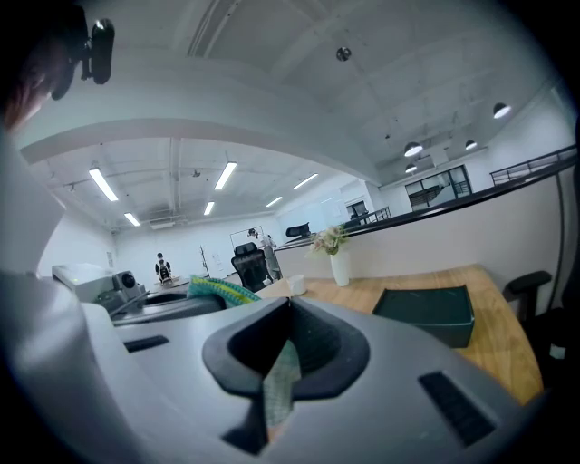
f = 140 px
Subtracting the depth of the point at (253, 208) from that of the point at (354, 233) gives -5.148 m.
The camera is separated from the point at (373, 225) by 0.616 m.
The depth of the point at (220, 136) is 1.082 m.
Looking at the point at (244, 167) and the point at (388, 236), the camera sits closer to the point at (388, 236).
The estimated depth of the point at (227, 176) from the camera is 2.874 m.
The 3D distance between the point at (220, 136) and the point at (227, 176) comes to 1.983 m.
